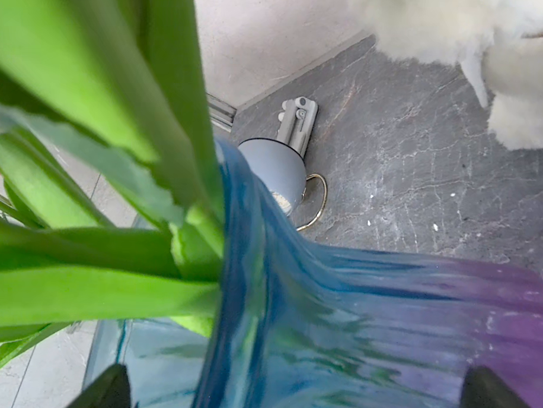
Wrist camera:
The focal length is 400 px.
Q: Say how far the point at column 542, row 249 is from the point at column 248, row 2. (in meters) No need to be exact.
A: 0.42 m
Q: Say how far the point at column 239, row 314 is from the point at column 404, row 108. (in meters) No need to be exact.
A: 0.33 m
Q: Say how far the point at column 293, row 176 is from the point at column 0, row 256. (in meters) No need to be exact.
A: 0.33 m
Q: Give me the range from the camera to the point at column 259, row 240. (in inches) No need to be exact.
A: 4 in
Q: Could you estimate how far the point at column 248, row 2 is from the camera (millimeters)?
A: 491 mm
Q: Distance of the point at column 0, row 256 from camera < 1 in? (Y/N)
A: N
